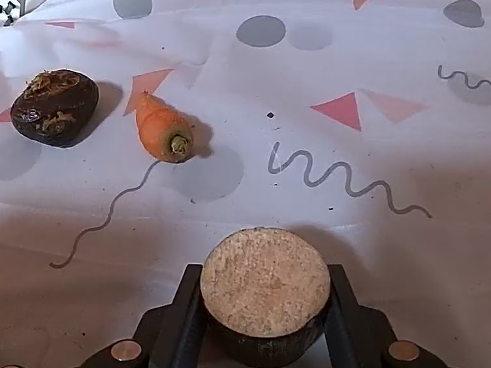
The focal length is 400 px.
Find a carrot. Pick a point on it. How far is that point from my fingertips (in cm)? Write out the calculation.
Where the fingertips would meet: pixel (265, 279), depth ~ 12.9 cm
Carrot: pixel (166, 134), depth ~ 15.8 cm
Forward = object depth - fingertip depth = 15.8 - 12.9 = 2.9 cm
Right of the fingertips ~ -4.0 cm
Down from the fingertips ~ -5.1 cm
Distance = sqrt(forward**2 + right**2 + down**2) = sqrt(2.9**2 + (-4.0)**2 + (-5.1)**2) = 7.1 cm
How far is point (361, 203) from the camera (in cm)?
14.6
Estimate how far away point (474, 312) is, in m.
0.11
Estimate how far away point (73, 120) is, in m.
0.18
